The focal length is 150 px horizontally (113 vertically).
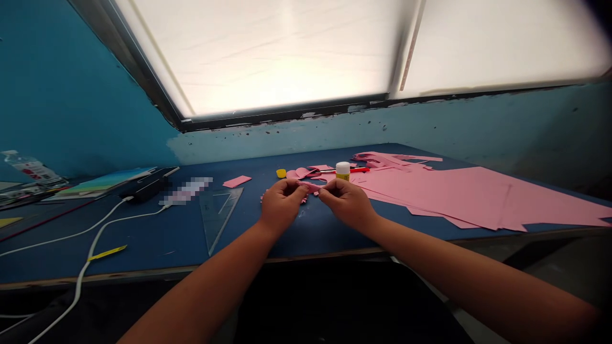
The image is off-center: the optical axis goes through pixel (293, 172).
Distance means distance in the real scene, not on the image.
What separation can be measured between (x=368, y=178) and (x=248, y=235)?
14.12 inches

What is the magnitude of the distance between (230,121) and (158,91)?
29.9 cm

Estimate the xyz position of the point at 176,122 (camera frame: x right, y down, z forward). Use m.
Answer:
(-0.539, -0.304, 0.689)

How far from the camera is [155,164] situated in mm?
786

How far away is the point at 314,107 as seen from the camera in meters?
0.67

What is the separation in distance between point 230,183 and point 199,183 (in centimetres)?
11.0

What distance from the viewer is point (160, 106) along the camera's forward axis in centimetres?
64.8

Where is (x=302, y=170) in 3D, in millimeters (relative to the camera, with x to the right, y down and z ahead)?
(31, -4, 504)

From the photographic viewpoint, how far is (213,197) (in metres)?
0.43

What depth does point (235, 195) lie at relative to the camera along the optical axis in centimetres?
42.4

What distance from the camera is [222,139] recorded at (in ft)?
2.46

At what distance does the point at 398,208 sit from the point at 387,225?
0.13m

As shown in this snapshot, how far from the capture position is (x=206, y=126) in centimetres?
71.5

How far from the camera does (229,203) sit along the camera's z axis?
0.39 meters

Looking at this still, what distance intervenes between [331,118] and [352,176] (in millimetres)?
440

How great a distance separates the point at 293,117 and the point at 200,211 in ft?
2.03

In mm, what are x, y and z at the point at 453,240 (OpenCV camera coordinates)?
(253, 143, 236)

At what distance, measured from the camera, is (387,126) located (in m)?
0.74
